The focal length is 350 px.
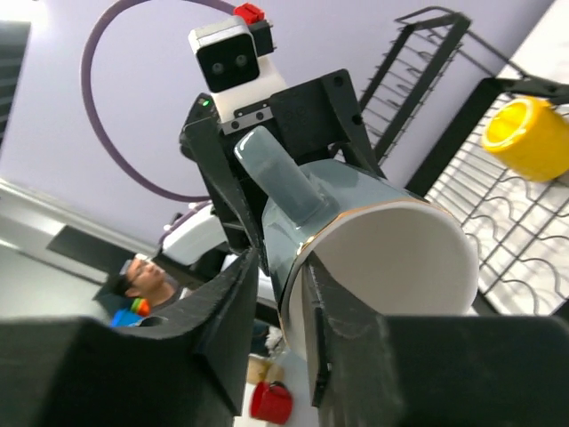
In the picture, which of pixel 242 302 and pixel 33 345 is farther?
pixel 242 302

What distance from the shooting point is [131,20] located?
663 mm

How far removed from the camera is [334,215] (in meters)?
0.128

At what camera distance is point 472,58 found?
0.707 m

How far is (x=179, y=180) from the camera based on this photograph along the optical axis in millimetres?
804

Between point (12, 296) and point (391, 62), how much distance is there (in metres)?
3.378

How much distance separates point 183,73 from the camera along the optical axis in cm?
70.5

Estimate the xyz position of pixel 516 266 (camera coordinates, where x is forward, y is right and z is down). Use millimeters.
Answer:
(463, 301, 74)

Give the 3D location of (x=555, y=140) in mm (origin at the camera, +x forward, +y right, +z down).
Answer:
(425, 325, -88)

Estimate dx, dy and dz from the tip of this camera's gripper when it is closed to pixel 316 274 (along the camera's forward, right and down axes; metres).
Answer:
(-0.041, 0.013, 0.001)

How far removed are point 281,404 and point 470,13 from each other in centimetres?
92.9

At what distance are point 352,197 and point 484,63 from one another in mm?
752

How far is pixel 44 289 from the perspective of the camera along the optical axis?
2930mm

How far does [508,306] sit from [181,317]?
49.7 cm

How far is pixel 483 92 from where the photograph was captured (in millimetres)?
620

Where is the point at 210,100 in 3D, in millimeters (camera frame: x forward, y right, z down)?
(331, -77, -105)

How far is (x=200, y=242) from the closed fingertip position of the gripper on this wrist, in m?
0.377

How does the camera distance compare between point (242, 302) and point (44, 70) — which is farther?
point (44, 70)

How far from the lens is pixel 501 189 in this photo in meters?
0.543

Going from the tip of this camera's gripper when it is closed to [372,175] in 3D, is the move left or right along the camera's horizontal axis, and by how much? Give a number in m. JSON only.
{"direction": "right", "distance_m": 0.044}

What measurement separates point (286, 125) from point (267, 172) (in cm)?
14.0

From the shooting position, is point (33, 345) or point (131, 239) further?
point (131, 239)

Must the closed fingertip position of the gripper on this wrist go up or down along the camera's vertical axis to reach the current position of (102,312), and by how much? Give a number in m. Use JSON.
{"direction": "down", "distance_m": 0.863}

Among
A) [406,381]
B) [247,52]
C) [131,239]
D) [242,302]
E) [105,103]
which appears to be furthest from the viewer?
[131,239]

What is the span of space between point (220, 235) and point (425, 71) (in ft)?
1.092

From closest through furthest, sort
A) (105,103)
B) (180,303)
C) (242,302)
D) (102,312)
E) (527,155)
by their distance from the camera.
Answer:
1. (180,303)
2. (242,302)
3. (527,155)
4. (105,103)
5. (102,312)

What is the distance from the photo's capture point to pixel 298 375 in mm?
843
